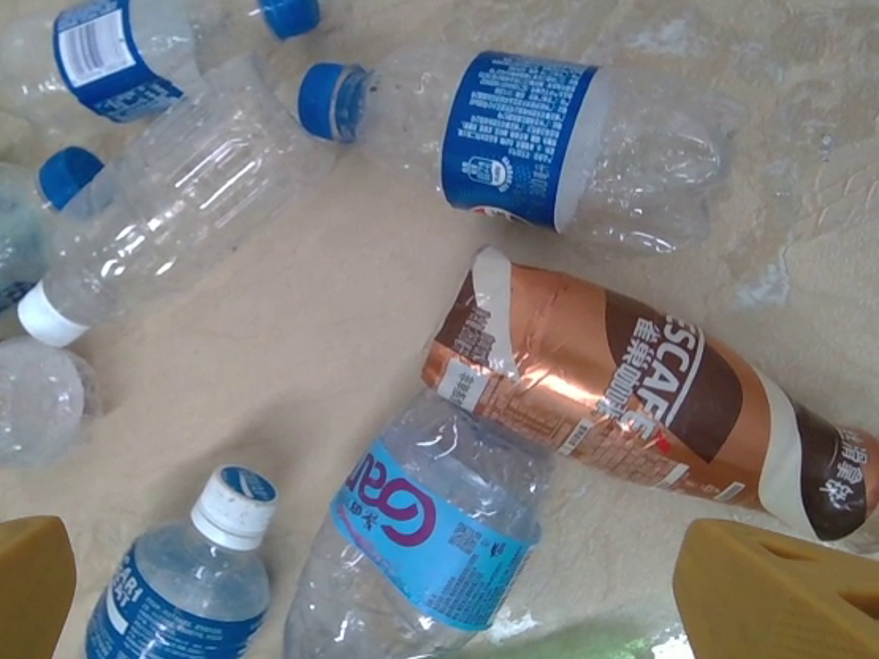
* **the copper-brown bottle near (626, 390) left or right of hand:** right
* **tool tip to the copper-brown bottle near (626, 390) along axis (meters):** 0.09
